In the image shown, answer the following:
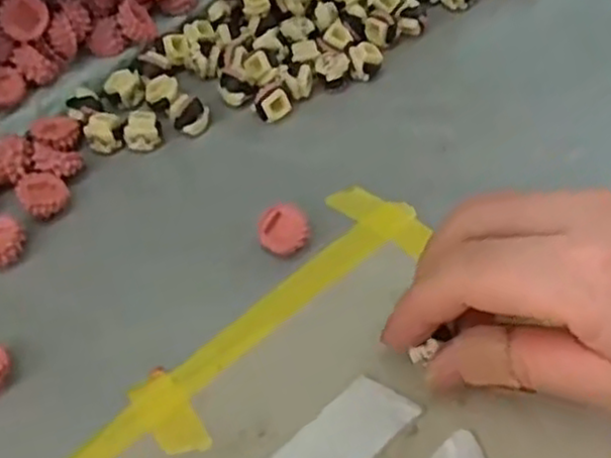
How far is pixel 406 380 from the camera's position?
26.2 centimetres

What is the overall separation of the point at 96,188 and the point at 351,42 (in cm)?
13.3

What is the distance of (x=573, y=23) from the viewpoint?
1.213 feet

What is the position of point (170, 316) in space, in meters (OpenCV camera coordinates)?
(-0.051, 0.033, 0.285)

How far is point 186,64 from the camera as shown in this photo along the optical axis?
35.3cm

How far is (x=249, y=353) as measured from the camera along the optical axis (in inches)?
10.70

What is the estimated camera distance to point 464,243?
9.00 inches

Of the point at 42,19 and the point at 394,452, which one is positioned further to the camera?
the point at 42,19

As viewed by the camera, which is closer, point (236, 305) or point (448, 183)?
point (236, 305)

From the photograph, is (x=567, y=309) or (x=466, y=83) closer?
(x=567, y=309)

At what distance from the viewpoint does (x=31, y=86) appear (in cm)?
33.6

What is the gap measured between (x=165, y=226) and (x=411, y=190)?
10.3 centimetres

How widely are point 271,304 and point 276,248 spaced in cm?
2.2

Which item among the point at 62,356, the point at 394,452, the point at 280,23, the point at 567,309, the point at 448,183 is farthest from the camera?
the point at 280,23

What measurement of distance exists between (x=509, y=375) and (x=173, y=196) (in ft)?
0.519

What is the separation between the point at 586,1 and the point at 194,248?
0.775 ft

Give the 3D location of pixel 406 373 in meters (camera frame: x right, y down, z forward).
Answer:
(0.035, 0.050, 0.263)

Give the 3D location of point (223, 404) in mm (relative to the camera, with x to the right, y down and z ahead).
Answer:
(-28, 60, 261)

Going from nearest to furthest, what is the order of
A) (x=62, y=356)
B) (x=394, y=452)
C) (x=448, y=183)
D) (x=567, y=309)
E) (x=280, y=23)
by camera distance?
(x=567, y=309)
(x=394, y=452)
(x=62, y=356)
(x=448, y=183)
(x=280, y=23)

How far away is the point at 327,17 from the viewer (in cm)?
36.2

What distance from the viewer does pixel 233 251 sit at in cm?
30.0

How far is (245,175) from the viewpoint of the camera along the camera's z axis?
1.059 feet

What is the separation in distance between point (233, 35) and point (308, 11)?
0.124ft
